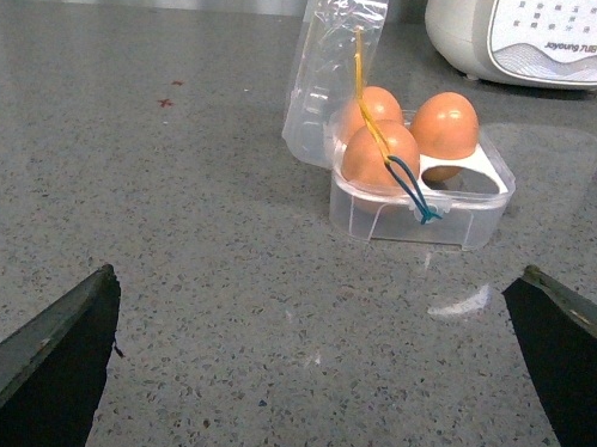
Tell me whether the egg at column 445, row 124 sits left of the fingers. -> no
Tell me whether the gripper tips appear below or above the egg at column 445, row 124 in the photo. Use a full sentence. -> The gripper tips appear below the egg at column 445, row 124 in the photo.
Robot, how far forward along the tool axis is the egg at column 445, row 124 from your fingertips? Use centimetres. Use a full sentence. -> To be level with the egg at column 445, row 124, the gripper must still advance 18.7 cm.
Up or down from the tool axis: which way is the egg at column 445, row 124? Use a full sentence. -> For pointing at the egg at column 445, row 124, the required vertical shift in the gripper's frame is down.
